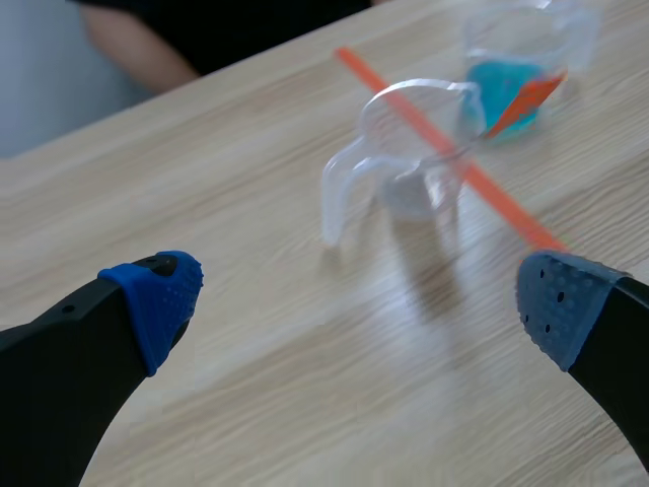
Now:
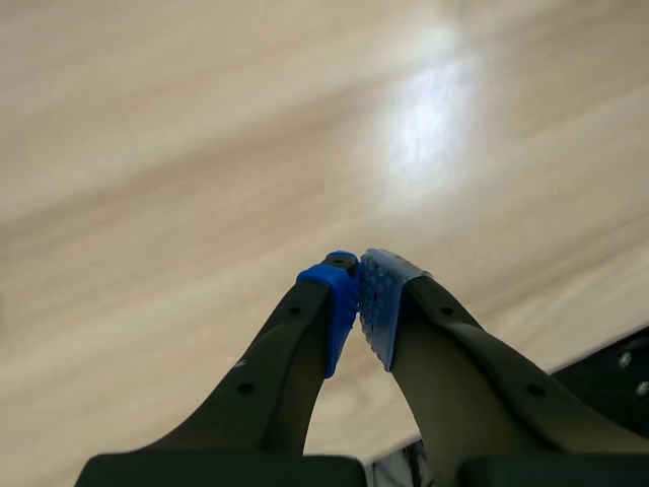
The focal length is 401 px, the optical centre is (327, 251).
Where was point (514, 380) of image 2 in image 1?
on the gripper
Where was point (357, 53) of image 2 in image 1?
[255, 316]
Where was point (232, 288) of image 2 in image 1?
out of view
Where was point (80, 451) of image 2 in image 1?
out of view
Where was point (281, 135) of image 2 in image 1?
[184, 402]
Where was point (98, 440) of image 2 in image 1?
out of view
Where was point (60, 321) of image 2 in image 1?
out of view
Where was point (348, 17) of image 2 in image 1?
[251, 283]
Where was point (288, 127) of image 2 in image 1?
[191, 394]
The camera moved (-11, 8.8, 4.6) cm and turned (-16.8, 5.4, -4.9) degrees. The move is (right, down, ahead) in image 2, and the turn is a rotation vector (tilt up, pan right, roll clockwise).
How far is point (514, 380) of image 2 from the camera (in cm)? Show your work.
Same point in image 1: it moves with the camera, so can't triangulate
Depth by eye ≈ 6.8 cm
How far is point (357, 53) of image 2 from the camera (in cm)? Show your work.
Same point in image 1: (255, 316)
Lens distortion: small
Without the rotation = (255, 316) rotated by (16.8, -5.4, 4.9) degrees = (215, 190)
Disparity in x = 215 - 357 = -142 px
Pixels from centre = 215 - 327 = -112 px
Depth = (focal length · move right - pixels from centre · move ahead) / disparity = (401 · (-11) - (-112) · 4.6) / (-142) = (-4411 - (-515.2)) / (-142) = -3895.8 / (-142) = 27.4 cm
